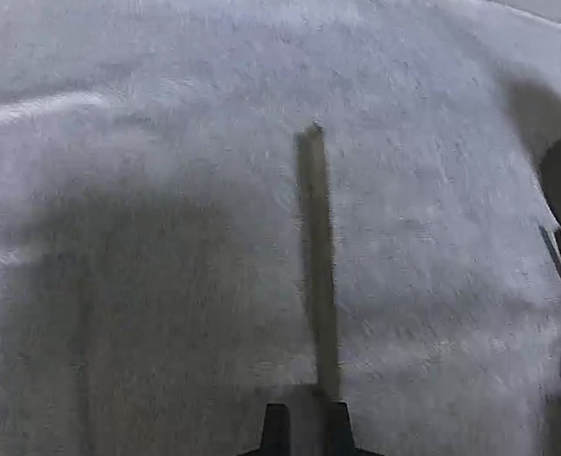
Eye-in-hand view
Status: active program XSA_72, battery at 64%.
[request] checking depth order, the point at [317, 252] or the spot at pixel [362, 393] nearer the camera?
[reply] The spot at pixel [362, 393]
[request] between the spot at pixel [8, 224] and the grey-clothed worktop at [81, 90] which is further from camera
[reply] The grey-clothed worktop at [81, 90]
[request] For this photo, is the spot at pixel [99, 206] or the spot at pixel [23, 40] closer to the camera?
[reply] The spot at pixel [99, 206]
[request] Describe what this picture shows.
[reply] A blurry view of a long, thin brownish stick on a wrinkled grey cloth, with dark gripper fingers at the bottom edge and dark objects partly visible on the right.
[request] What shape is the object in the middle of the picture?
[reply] It is long, thin and straight, like a narrow strip.
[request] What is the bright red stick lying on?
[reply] The stick is brownish, not red; it's on grey cloth.
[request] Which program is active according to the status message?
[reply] XSA_72
